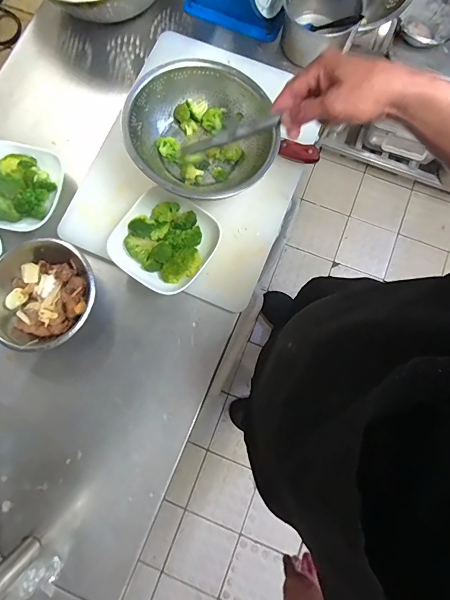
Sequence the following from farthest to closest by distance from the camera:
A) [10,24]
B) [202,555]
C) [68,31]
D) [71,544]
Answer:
[10,24] → [202,555] → [68,31] → [71,544]

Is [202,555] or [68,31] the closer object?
[68,31]

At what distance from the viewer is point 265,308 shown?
1.420 m

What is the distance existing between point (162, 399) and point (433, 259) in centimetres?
125.9

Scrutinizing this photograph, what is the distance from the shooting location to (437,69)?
95.1 centimetres

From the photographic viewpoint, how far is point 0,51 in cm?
151.9

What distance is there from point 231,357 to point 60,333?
871 mm

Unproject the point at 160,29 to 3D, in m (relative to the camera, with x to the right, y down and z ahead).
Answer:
(-0.123, -0.522, 0.677)

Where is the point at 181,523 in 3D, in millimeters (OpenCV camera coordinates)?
(-146, 727, 1357)

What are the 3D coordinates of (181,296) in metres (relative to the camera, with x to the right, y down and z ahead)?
(-0.071, -0.009, 0.628)

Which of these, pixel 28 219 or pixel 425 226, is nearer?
pixel 28 219

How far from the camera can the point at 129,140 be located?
1.705 ft

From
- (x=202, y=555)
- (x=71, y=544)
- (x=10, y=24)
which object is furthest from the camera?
(x=10, y=24)

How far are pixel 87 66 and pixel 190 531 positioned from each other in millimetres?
1391

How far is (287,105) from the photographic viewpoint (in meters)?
0.431

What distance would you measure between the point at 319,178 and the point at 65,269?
1161mm

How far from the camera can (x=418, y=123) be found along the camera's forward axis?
0.379 m

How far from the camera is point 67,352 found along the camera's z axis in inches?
24.20

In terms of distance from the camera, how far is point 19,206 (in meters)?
0.615

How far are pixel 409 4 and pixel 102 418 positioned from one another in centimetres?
122.3

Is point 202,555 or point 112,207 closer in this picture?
point 112,207

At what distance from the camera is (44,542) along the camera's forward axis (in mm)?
595

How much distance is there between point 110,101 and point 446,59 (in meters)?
0.868
